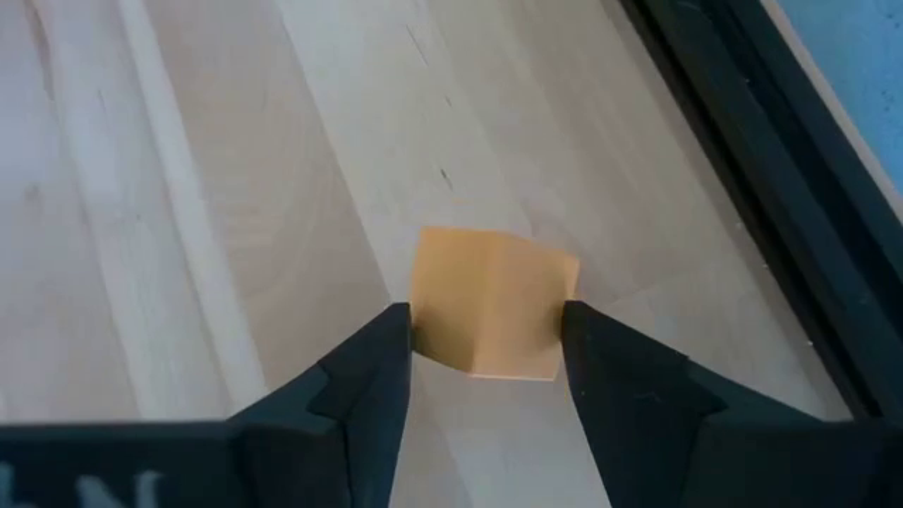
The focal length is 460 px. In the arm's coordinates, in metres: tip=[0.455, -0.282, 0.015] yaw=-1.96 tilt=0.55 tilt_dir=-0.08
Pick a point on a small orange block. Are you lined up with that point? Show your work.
Small orange block: pixel (491, 305)
Spot straight below the gripper: (492, 331)
Gap right in the picture ≈ 0.001 m
Gap up in the picture ≈ 0.006 m
Picture right, in the arm's axes = (cos(yaw), sin(yaw)) = (cos(-1.96), sin(-1.96)) = (-0.379, -0.925)
Picture up, in the arm's axes = (-sin(yaw), cos(yaw)) = (0.925, -0.379)
Move = gap right × picture right + gap up × picture up = 0.001 × (-0.379, -0.925) + 0.006 × (0.925, -0.379) = (0.005, -0.003) m
New position = tip + move = (0.455, -0.282) + (0.005, -0.003) = (0.460, -0.285) m
Length of the move = √(0.005² + (-0.003)²) = 0.006 m
Lined up (within 0.02 m)? 0.006 < 0.02, so yes
